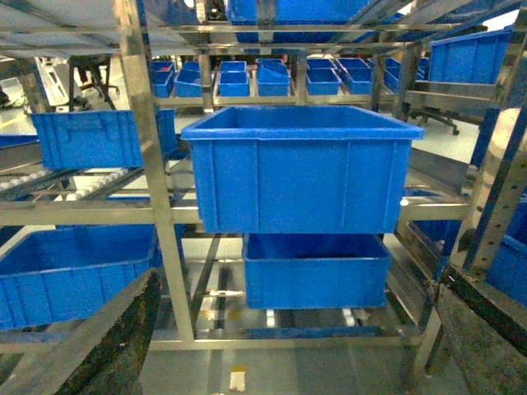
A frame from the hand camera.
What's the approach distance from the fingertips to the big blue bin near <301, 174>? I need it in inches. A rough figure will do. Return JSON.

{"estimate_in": 15}

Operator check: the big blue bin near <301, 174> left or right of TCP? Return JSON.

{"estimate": "right"}

